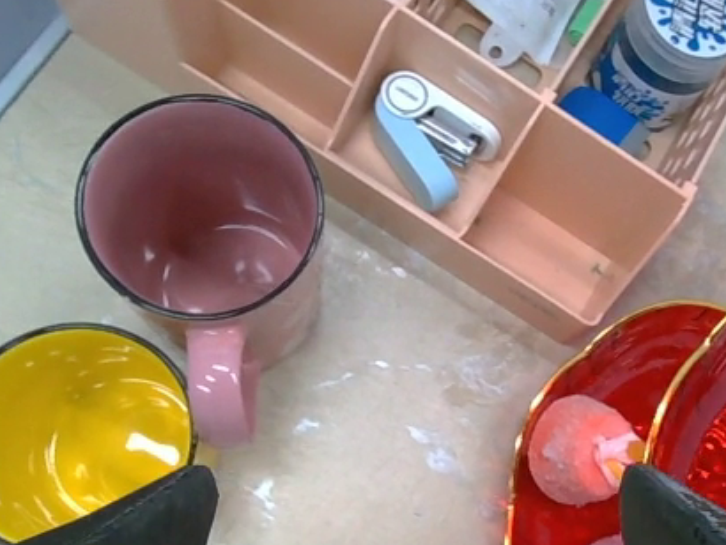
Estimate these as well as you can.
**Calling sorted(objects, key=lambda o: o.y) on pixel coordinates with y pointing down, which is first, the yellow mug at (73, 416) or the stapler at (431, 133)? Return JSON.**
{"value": "the stapler"}

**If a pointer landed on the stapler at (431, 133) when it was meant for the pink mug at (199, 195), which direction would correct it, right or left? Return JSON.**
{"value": "left"}

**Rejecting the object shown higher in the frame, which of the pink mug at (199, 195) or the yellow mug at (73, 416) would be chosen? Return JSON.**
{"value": "the yellow mug"}

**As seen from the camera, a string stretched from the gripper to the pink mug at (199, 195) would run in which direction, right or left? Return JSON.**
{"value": "left"}

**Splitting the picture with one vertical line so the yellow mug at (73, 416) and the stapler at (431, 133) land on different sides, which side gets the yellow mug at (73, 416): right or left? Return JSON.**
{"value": "left"}

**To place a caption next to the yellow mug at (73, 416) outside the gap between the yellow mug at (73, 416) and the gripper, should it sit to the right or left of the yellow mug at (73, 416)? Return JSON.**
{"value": "left"}

